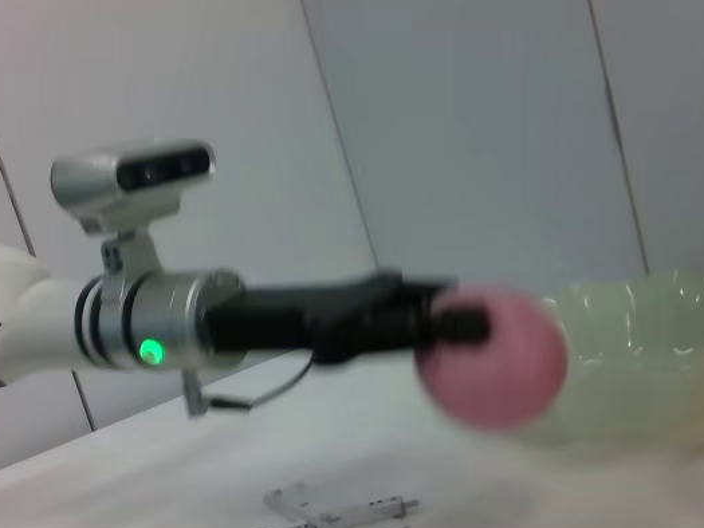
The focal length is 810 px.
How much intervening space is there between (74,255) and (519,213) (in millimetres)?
469

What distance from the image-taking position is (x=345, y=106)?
3.166 feet

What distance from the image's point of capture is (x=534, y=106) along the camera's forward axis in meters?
0.72

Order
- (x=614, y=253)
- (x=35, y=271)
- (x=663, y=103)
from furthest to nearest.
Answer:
(x=614, y=253) → (x=663, y=103) → (x=35, y=271)

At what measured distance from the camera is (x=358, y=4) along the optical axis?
0.88 m

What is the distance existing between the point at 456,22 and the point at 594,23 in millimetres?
158

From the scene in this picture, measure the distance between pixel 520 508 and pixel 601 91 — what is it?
35.6 cm

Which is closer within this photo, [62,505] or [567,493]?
[567,493]

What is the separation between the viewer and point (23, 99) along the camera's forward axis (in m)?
0.84

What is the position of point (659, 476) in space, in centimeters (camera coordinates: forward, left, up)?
(45.4, -16.9, -11.7)

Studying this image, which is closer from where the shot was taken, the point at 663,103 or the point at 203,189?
the point at 663,103

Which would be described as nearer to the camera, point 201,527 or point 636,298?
point 201,527

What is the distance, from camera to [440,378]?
394 mm

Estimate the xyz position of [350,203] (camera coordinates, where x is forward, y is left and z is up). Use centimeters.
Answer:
(101.2, 0.2, 7.6)

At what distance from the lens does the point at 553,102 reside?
2.304 ft

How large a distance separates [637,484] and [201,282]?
0.26 m

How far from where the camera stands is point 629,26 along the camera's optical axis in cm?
61.9

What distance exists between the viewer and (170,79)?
906 mm

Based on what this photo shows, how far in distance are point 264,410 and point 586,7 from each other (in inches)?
17.54

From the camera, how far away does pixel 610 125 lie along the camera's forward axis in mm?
661

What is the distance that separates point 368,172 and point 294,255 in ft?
0.44

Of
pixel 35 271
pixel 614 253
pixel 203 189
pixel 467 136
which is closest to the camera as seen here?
pixel 35 271

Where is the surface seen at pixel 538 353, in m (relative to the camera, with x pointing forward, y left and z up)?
(0.381, -0.087, -0.042)
